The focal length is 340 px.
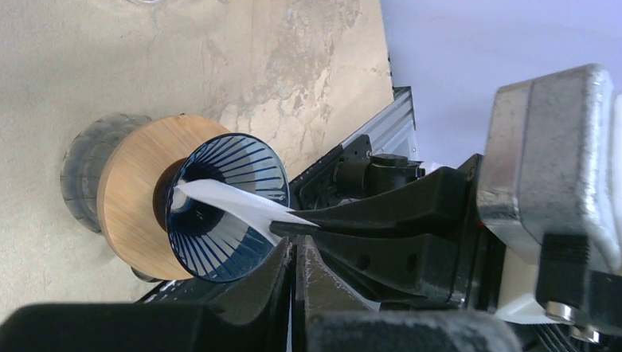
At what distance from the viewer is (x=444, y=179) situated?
5.19 inches

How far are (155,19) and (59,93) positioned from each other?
11.0 cm

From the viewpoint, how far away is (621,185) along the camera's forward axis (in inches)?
2.71

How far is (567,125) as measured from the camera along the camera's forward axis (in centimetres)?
7.4

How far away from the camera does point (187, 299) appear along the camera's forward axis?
370 mm

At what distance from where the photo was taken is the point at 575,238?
0.069 meters

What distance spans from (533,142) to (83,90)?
0.321 meters

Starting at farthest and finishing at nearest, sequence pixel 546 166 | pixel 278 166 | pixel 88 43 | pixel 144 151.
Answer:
1. pixel 88 43
2. pixel 278 166
3. pixel 144 151
4. pixel 546 166

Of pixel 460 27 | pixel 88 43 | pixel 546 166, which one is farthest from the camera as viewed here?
pixel 460 27

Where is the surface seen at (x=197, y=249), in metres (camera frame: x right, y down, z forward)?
(-0.077, 0.050, 0.230)

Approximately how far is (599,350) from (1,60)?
38.4cm

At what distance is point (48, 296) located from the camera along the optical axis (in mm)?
277

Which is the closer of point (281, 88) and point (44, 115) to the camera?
point (44, 115)

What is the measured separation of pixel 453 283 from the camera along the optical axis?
0.118m

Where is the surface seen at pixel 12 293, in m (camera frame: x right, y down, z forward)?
(-0.228, 0.090, 0.260)

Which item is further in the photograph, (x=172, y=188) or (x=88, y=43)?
(x=88, y=43)

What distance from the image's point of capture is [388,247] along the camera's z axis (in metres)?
0.144

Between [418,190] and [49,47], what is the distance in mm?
293

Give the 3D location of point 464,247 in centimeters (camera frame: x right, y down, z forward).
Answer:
(5.6, 2.6, 12.2)

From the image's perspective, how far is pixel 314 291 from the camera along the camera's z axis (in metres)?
0.088

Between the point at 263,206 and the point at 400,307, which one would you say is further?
the point at 263,206

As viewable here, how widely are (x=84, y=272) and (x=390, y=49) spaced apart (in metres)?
0.652

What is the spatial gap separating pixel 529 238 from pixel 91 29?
13.32 inches
